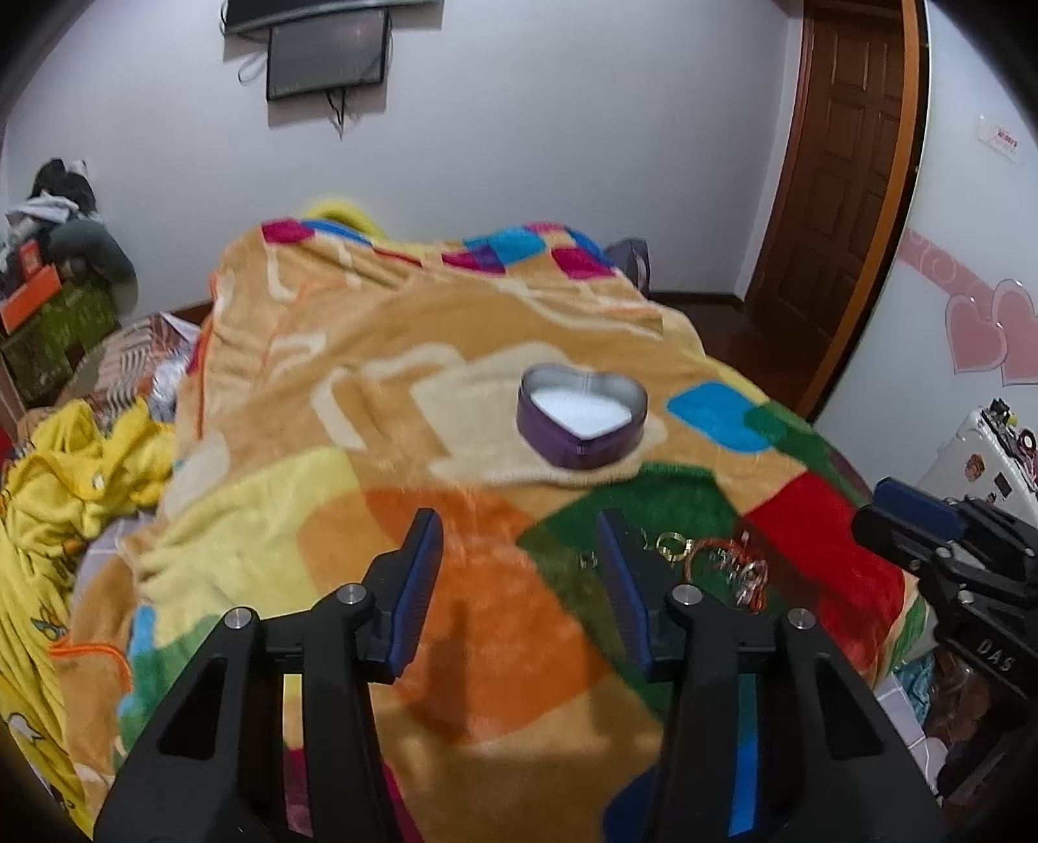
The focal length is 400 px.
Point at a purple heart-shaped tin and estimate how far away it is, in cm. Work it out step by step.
Position in the image: (582, 419)
Opposite edges: (517, 409), (643, 428)
Apparent span = √((643 − 517)² + (428 − 409)²) = 127 px
True span ≈ 9.5 cm
Distance = focal length × true span / apparent span = 400 × 9.5 / 127 = 29.9 cm
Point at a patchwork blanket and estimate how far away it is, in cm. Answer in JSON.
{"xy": [351, 390], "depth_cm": 30.8}
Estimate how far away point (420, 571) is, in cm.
9.1
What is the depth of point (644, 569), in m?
0.087
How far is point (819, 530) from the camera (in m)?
0.229
